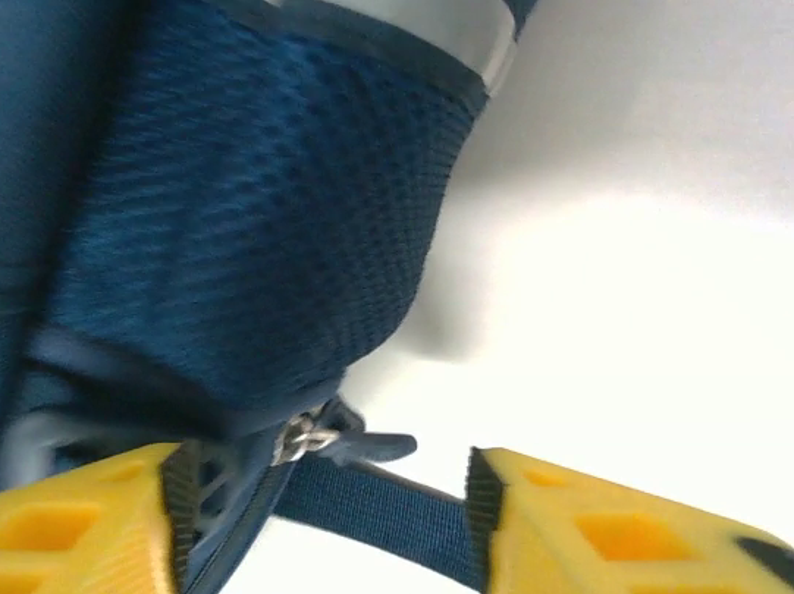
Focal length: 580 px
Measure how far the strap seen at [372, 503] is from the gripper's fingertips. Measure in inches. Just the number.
4.5
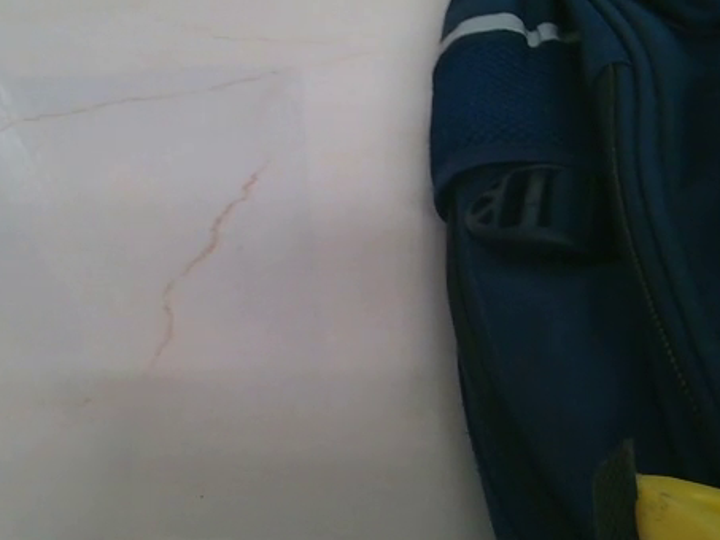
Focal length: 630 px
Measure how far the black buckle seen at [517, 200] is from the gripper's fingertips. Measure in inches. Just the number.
5.2
